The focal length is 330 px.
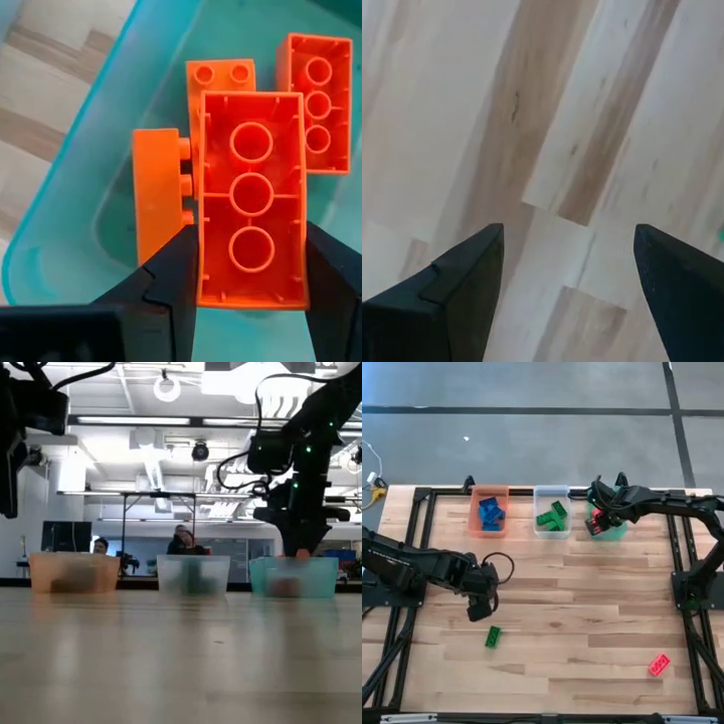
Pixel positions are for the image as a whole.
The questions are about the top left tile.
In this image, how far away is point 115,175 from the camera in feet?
0.556

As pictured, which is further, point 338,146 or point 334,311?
point 338,146

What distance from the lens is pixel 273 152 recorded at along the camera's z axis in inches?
3.97

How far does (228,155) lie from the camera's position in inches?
3.94

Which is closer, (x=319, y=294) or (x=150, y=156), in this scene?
(x=319, y=294)

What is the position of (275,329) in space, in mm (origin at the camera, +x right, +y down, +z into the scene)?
(53, 82, 175)

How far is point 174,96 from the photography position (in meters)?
0.169

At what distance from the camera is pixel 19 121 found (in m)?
0.170

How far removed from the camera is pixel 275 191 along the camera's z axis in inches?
3.83

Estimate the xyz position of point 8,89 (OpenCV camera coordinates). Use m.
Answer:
(-0.085, -0.045, 0.170)

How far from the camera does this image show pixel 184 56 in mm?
169

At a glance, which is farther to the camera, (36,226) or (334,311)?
(36,226)

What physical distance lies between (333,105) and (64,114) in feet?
0.438

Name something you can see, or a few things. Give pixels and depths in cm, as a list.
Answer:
- green bin (78, 191): 16.9 cm
- red block (253, 196): 9.7 cm

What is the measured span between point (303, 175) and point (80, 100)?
0.404ft

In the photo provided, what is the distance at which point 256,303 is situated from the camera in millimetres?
86

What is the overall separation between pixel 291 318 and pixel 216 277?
0.109 m

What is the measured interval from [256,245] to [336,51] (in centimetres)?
11.2
